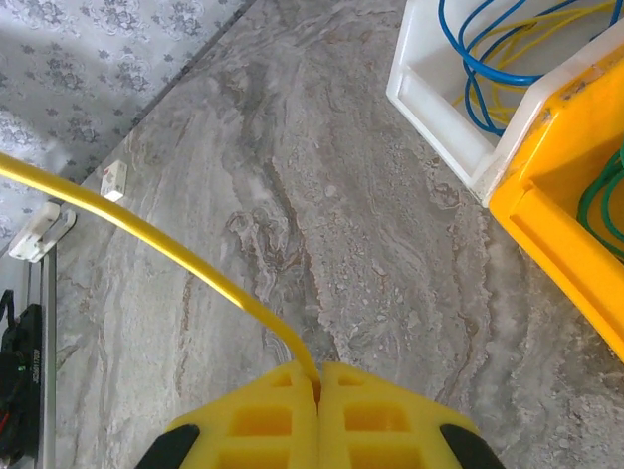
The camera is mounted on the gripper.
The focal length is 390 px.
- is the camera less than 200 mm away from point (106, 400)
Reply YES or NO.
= NO
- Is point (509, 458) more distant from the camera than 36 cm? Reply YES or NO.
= NO
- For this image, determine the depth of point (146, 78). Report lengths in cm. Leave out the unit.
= 59.1
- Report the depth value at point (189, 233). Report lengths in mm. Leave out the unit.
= 395
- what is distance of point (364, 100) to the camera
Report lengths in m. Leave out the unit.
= 0.335
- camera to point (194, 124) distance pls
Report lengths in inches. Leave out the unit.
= 18.9
